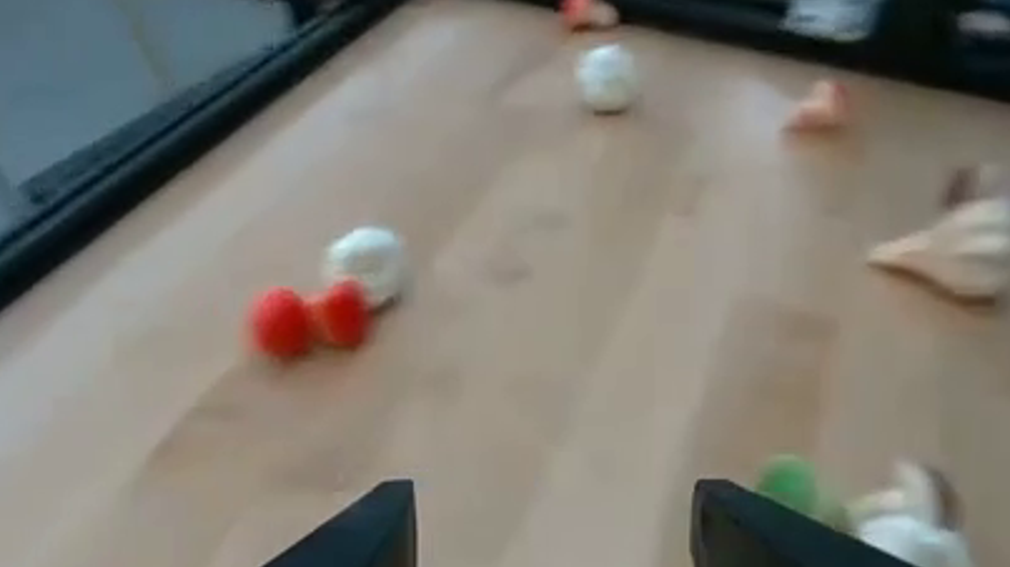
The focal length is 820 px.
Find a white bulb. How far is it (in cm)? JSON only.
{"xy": [605, 71], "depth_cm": 50.6}
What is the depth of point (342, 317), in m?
0.346
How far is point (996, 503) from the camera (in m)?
0.307
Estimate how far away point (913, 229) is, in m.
0.436
